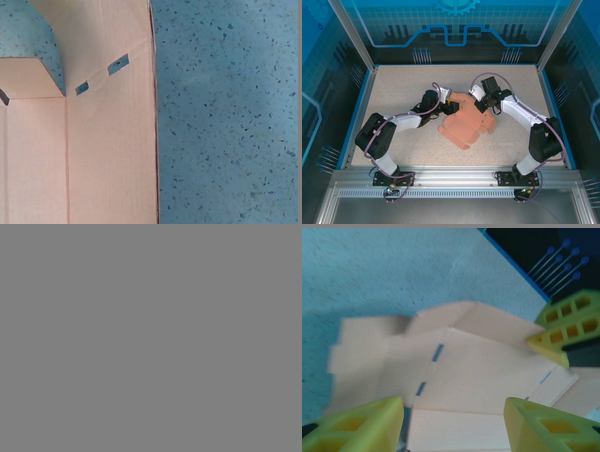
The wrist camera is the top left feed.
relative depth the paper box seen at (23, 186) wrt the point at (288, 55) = -0.046 m
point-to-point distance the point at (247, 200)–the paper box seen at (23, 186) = 0.157 m
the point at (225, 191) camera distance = 0.213 m
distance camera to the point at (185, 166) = 0.213 m
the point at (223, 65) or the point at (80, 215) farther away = the point at (223, 65)
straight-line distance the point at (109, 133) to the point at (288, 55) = 0.173 m
